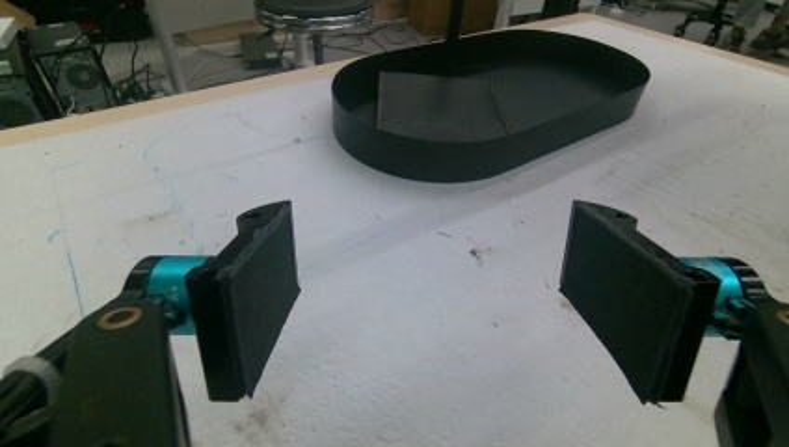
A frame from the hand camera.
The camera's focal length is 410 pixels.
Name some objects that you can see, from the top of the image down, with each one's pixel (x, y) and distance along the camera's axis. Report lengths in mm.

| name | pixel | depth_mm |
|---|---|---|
| black computer tower | [79, 81] | 1243 |
| black oval tray | [553, 90] | 384 |

